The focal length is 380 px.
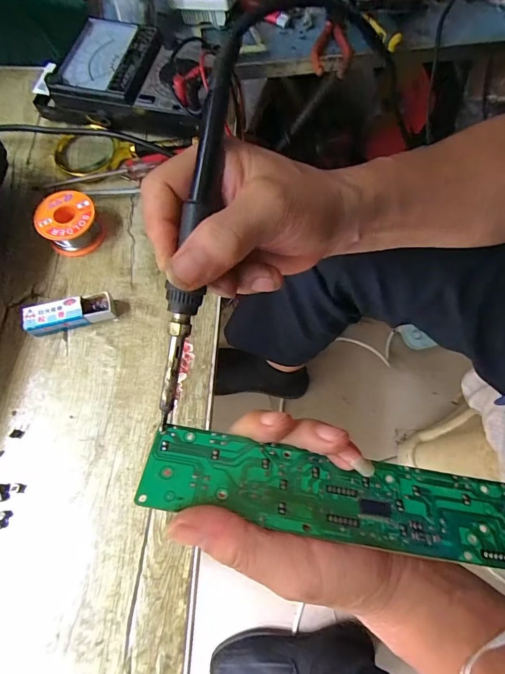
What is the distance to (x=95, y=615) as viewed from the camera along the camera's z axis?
264mm

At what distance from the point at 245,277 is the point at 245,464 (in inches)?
4.12

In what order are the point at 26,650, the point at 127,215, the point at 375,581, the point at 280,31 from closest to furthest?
the point at 375,581 → the point at 26,650 → the point at 127,215 → the point at 280,31

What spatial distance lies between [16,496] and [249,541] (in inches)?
8.47

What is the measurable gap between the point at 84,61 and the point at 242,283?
36.5 cm

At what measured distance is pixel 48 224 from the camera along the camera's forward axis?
0.35 metres

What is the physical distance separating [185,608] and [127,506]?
81 mm

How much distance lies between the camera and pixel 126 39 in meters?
0.41

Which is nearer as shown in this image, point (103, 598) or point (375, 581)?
point (375, 581)

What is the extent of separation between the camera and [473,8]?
1.770 feet

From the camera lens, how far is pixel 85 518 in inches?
11.23

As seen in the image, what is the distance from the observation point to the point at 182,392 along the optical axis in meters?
0.32

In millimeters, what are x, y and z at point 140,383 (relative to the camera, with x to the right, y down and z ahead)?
(-94, 39, 320)

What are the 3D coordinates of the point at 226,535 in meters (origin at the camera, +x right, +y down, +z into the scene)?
(-0.012, 0.090, 0.173)

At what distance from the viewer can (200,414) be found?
312 mm

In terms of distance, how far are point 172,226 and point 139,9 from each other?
425mm

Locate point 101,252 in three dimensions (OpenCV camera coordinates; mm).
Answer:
(-145, -81, 366)

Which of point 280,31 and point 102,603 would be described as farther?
point 280,31

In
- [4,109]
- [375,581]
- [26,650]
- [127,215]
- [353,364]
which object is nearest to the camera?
[375,581]

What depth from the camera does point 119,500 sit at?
11.37 inches

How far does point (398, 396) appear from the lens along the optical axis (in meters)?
0.81

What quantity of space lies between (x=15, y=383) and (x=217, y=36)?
0.51 metres
